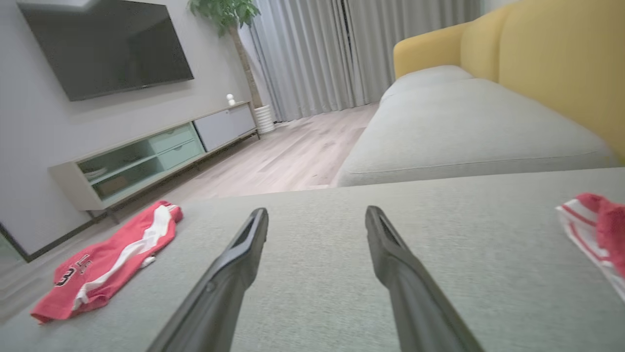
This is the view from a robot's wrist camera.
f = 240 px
Relative to the camera, the surface at (79, 13) sits at a depth of 1.65 m.
Relative to the camera, the surface at (225, 175) sits at a depth of 2.08 m.
The camera sees the surface at (414, 287) at a depth of 0.07 m.
Between the surface at (264, 220) and the surface at (85, 35), the one more in the foreground is the surface at (264, 220).
Measured point to point, the surface at (225, 175) and the surface at (264, 220) are 2.12 m apart.
Between the surface at (66, 46) and the surface at (121, 287), the more distant from the lens is the surface at (66, 46).
